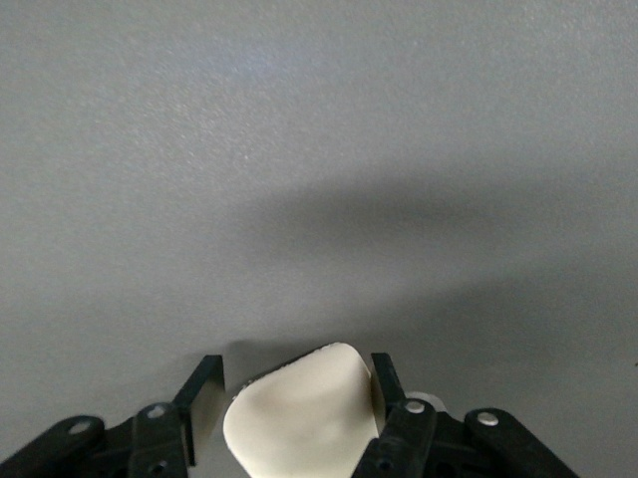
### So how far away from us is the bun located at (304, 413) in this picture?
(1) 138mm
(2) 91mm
(1)

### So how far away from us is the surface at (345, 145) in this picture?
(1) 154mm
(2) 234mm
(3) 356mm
(1)

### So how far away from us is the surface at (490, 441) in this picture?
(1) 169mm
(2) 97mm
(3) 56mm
(2)

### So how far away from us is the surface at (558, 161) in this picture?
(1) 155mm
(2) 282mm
(1)

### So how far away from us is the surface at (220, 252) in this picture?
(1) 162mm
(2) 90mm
(1)

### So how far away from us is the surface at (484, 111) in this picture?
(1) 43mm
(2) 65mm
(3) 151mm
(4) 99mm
(3)

